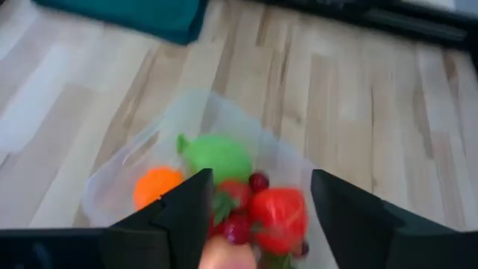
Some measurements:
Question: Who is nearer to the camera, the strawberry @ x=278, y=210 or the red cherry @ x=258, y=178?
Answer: strawberry

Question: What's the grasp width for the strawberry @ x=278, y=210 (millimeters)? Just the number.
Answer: 43

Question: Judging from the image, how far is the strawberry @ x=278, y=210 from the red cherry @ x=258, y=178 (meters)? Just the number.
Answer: 0.046

